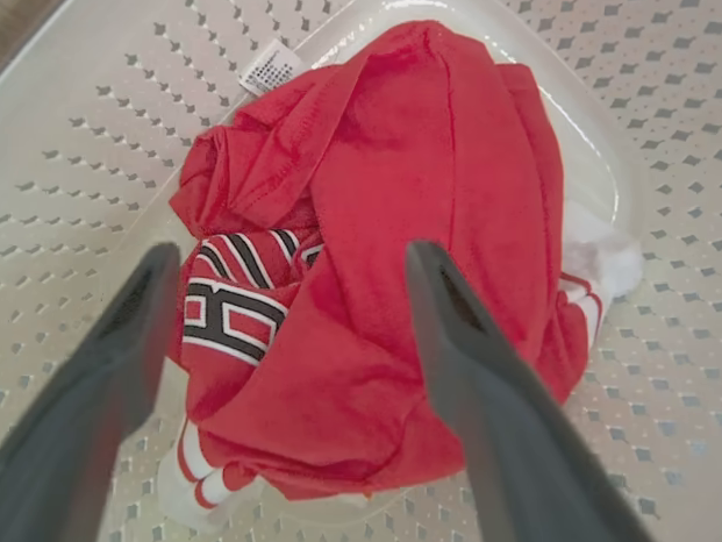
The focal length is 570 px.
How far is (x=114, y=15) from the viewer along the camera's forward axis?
142 mm

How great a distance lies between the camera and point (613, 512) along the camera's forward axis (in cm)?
6.7

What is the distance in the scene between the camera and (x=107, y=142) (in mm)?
177

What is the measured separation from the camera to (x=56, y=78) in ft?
0.462

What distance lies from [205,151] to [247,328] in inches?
2.95

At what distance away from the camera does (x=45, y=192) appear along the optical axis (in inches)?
6.68

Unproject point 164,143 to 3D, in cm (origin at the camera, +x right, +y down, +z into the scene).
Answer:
(-7.5, -4.8, 20.6)

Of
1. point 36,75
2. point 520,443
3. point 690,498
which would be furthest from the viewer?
point 690,498

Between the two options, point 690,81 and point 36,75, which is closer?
point 36,75

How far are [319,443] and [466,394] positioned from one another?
0.110 m

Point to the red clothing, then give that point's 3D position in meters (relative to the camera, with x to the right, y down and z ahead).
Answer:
(405, 183), at (0.015, -0.031, 0.200)

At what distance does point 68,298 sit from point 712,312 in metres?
0.236

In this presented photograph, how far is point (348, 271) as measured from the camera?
19.7 cm

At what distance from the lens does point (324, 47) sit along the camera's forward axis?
234 millimetres

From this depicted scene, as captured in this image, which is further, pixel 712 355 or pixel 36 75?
pixel 712 355

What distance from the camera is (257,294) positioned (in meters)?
0.197

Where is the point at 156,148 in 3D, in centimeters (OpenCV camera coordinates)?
(-7.7, -4.6, 20.4)

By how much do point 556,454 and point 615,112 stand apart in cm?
17.7
